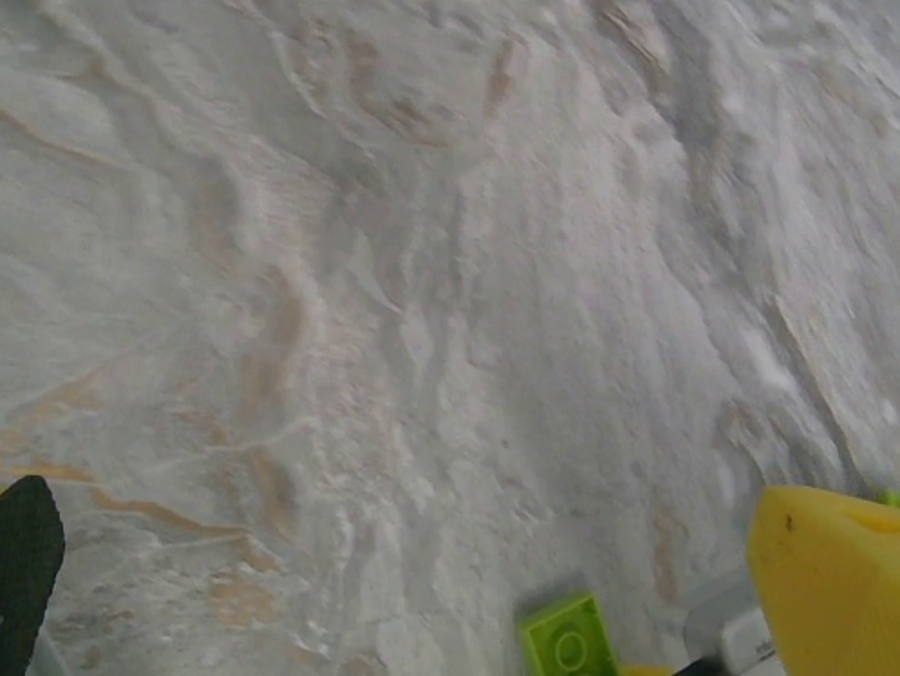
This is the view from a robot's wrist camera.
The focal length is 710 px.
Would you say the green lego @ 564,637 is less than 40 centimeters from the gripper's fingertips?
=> yes
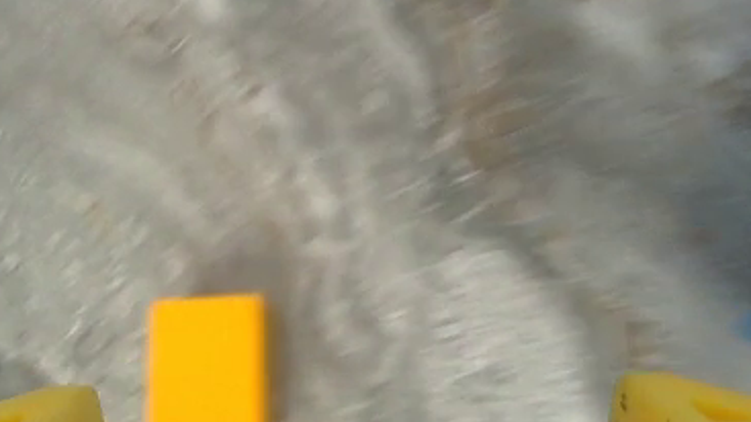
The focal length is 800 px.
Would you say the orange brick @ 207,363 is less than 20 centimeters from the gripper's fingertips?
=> yes
